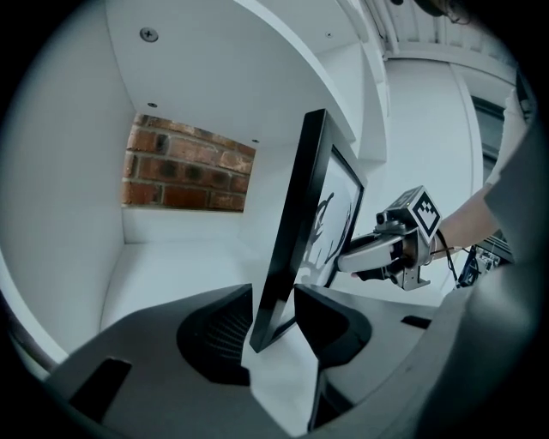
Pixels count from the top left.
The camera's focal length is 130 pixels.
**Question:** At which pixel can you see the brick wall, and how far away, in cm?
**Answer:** (184, 167), 27.1 cm

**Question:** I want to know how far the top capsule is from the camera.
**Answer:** I can't find the top capsule in this picture.

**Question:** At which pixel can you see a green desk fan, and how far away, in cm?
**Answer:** The camera can't see the green desk fan from here.

